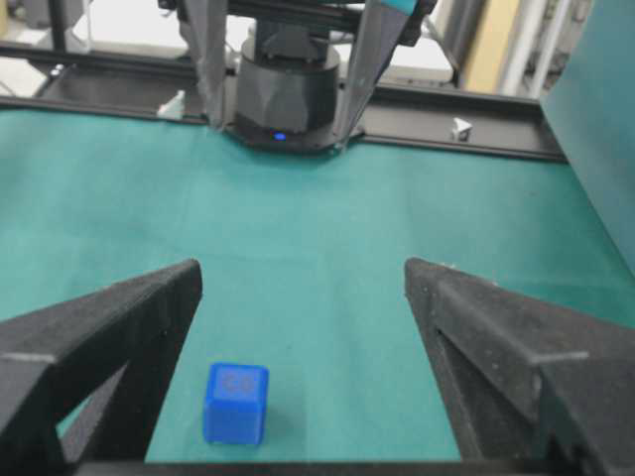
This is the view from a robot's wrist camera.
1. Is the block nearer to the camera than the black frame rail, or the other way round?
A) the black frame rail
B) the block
B
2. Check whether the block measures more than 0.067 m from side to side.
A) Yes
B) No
B
